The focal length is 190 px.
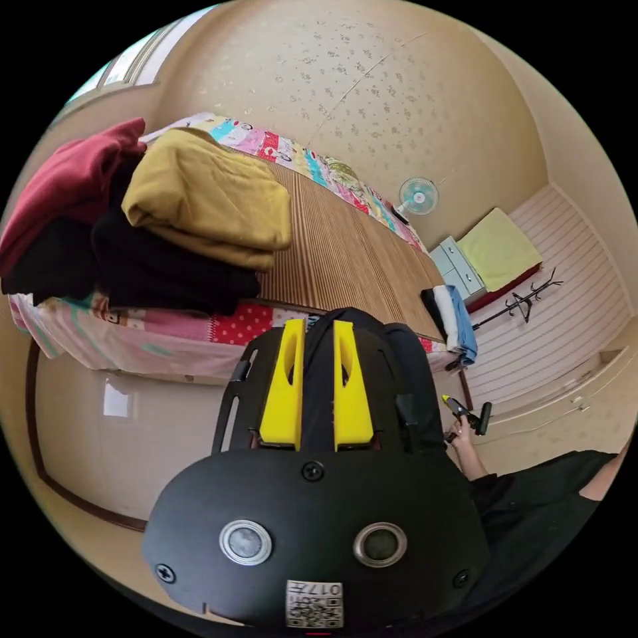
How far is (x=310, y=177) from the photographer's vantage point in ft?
3.208

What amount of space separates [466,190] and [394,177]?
1.213 metres

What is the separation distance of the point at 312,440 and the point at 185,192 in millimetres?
465

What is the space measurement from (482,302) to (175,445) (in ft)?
12.512

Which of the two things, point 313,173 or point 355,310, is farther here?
point 313,173

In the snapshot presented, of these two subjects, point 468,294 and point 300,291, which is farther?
point 468,294

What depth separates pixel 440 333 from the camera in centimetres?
94.8

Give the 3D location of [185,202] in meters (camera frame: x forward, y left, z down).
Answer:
(0.188, 0.198, -0.177)

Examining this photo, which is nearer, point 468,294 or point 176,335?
point 176,335

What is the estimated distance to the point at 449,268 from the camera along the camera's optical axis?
252.9 cm

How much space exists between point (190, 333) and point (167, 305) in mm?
92

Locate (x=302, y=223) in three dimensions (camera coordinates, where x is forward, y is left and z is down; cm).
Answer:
(67.4, 8.5, -40.5)

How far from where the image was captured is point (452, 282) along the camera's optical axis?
246.2cm

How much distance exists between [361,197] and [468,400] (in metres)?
3.451

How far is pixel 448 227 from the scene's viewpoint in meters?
2.416

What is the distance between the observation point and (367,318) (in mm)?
429

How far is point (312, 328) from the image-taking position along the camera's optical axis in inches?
17.43

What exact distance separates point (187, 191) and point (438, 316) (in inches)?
45.81

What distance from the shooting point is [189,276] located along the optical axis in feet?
0.830

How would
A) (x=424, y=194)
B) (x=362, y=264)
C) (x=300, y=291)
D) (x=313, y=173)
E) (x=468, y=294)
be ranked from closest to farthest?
(x=300, y=291), (x=362, y=264), (x=313, y=173), (x=424, y=194), (x=468, y=294)

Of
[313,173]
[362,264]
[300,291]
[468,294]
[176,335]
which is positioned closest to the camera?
[176,335]

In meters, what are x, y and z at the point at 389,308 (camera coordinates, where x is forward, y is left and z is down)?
(0.725, -0.265, -0.074)

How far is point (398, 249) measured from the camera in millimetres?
1144
